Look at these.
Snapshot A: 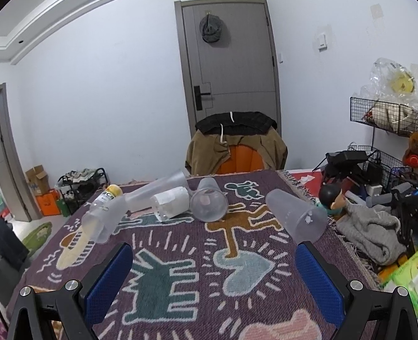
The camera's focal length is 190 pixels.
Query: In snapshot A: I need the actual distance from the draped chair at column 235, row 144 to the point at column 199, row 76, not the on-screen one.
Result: Approximately 88 centimeters
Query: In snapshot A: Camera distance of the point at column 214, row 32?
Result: Approximately 140 centimeters
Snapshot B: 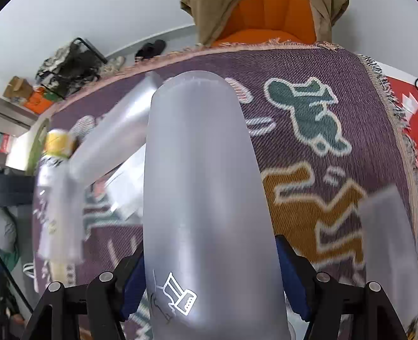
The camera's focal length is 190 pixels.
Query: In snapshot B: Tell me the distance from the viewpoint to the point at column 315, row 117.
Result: Approximately 23 centimeters
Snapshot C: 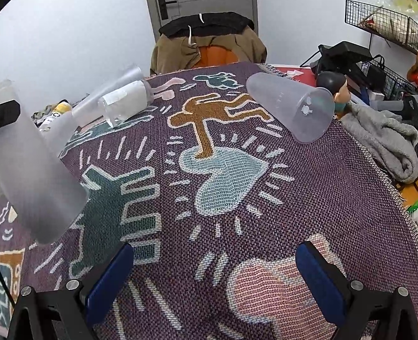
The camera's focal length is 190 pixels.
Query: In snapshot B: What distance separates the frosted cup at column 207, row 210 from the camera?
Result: Approximately 9 centimeters
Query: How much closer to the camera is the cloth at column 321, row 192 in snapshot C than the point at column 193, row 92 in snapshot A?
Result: 151 centimeters
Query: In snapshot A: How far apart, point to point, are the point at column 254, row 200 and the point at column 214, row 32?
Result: Approximately 156 centimeters
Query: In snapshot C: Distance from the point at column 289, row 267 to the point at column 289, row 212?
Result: Approximately 6 centimeters
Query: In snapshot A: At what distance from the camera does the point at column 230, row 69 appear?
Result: Approximately 163 centimeters
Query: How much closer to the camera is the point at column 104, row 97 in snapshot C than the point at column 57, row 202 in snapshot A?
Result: 160 centimeters
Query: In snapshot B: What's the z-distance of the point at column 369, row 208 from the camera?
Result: Approximately 15 centimeters
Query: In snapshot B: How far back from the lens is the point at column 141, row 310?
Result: Approximately 23 centimeters
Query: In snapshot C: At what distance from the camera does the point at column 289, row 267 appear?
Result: Approximately 15 centimeters
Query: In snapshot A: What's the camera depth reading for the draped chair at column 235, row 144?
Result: Approximately 118 centimeters
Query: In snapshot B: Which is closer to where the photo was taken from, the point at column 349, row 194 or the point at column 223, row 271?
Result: The point at column 223, row 271
